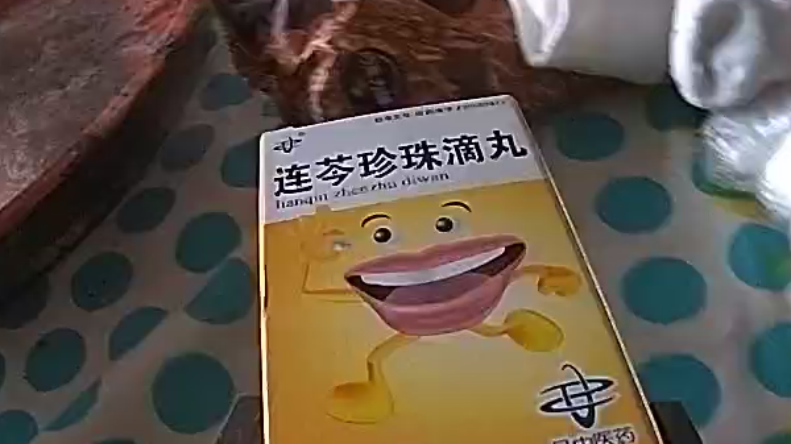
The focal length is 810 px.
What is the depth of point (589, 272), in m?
0.12
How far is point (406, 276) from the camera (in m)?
0.12
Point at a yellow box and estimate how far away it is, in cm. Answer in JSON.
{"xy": [456, 419], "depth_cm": 10.3}
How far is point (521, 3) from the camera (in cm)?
26.2
